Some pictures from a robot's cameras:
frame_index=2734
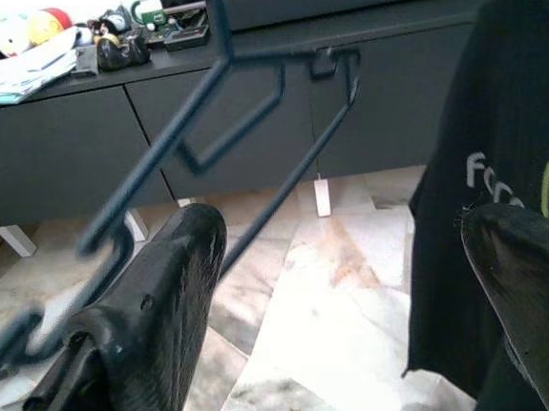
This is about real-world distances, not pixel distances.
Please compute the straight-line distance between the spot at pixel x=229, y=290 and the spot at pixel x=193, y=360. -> about 98.8 cm
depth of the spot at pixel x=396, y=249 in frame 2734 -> about 104.5 cm
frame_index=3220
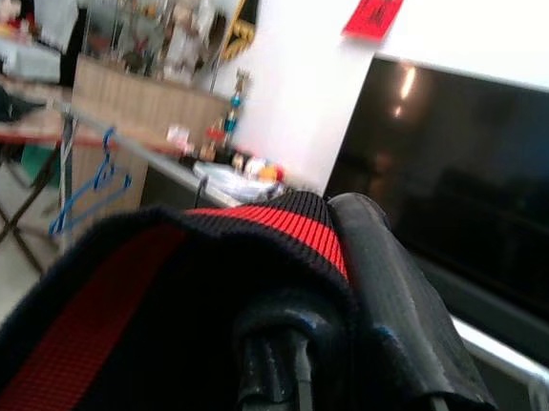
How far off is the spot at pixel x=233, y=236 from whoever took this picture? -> about 7.8 cm
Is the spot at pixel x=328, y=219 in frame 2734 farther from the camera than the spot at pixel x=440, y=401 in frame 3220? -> yes
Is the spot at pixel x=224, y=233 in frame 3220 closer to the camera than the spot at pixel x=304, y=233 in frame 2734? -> yes
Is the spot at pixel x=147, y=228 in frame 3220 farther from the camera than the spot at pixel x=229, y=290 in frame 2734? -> no
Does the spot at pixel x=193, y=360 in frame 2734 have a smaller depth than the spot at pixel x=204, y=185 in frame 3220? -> yes
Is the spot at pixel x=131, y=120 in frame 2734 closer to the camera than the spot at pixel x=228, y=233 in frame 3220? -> no
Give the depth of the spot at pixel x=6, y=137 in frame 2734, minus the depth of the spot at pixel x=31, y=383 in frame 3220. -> 82.3 cm
